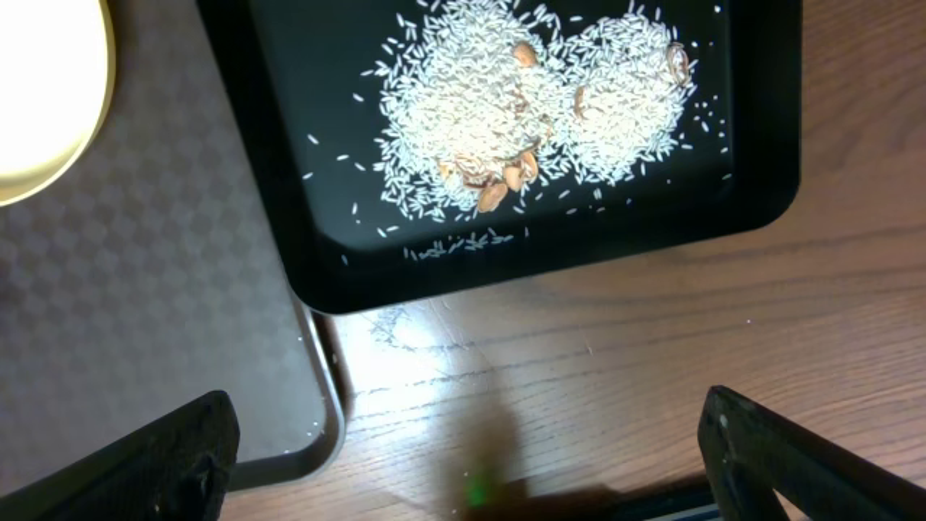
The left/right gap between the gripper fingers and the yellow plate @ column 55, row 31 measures 8.1 in to the left.
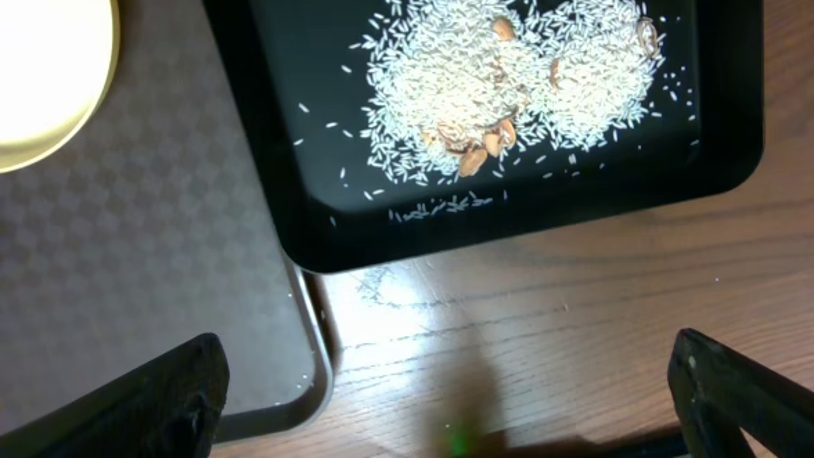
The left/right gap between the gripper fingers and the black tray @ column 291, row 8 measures 3.3 in to the left.
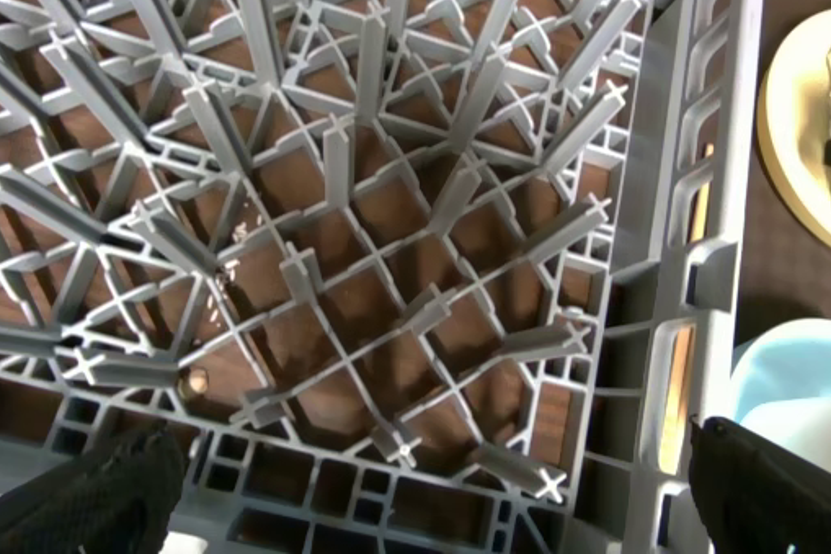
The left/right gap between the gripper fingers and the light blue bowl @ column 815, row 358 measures 7.9 in to the right.
